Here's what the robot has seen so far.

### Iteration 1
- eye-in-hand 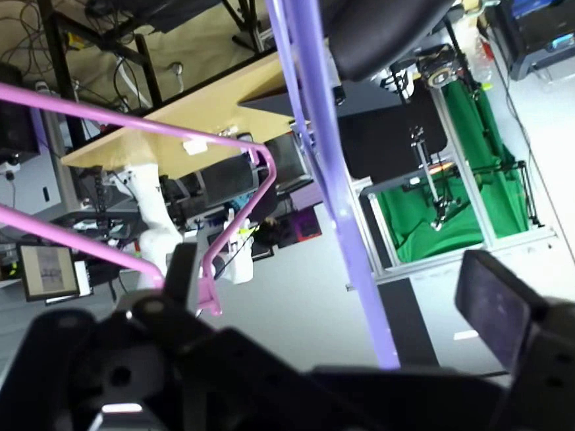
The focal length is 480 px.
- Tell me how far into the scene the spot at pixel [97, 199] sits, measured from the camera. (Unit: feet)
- Roughly 6.2 ft from the viewpoint.
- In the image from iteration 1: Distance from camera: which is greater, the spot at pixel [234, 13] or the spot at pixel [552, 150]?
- I think the spot at pixel [552, 150].
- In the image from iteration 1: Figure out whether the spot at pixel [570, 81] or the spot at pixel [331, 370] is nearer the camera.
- The spot at pixel [331, 370] sits closer.

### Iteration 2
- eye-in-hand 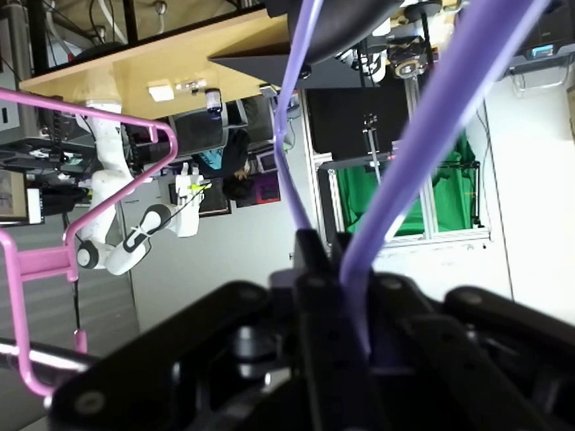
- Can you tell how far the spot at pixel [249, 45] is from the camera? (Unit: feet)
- Around 5.4 ft.
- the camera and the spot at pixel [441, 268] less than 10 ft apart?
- no
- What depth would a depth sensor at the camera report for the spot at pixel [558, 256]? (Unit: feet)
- Maybe 12.0 ft.
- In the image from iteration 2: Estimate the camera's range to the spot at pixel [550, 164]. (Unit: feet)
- I'd estimate 12.0 ft.
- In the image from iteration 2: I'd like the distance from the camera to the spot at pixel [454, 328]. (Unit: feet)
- Looks like 0.3 ft.
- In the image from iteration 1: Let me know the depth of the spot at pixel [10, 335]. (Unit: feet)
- I'd estimate 10.4 ft.
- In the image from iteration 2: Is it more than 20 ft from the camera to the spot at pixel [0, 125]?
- no
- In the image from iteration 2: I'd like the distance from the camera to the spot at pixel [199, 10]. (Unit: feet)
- It's roughly 9.8 ft from the lens.
